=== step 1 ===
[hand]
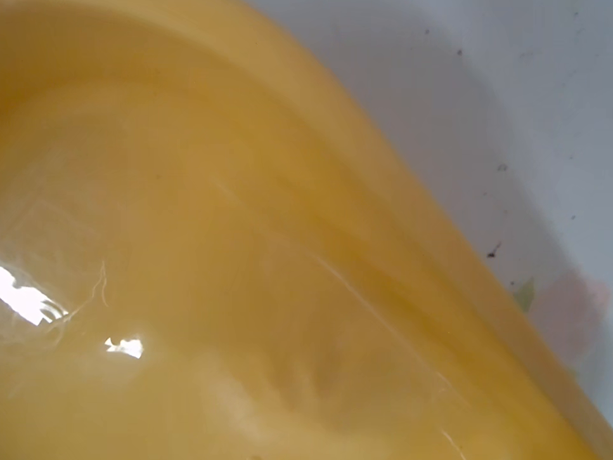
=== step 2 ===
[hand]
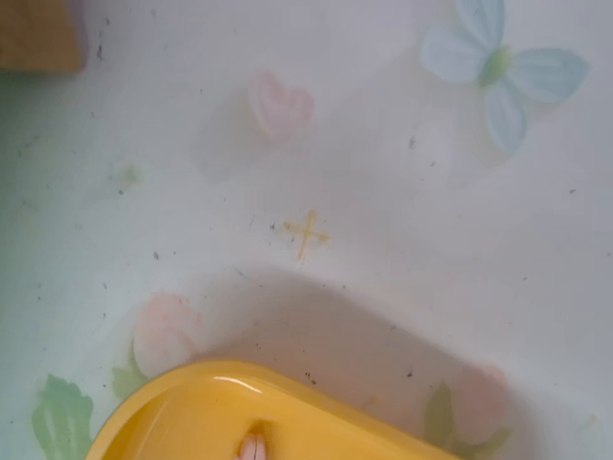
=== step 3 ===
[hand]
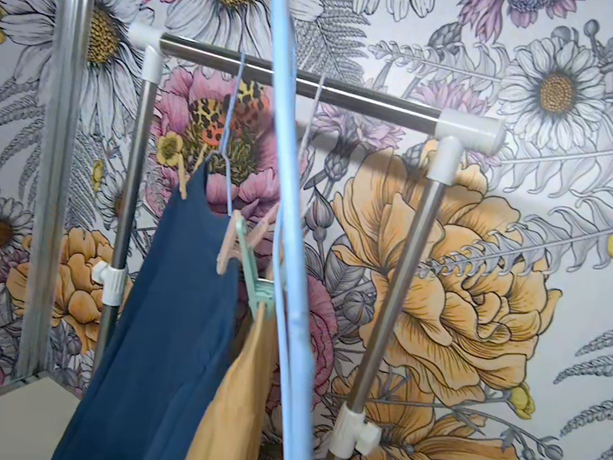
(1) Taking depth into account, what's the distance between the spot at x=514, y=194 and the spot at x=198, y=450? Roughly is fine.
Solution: roughly 489 millimetres
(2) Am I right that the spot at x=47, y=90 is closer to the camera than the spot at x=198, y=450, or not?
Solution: nope
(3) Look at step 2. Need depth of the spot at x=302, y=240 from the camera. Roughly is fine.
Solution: roughly 235 millimetres
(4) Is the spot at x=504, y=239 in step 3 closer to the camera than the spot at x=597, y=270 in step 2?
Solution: nope
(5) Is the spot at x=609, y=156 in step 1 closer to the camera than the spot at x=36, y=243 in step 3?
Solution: yep
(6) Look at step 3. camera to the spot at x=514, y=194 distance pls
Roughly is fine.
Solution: roughly 568 millimetres
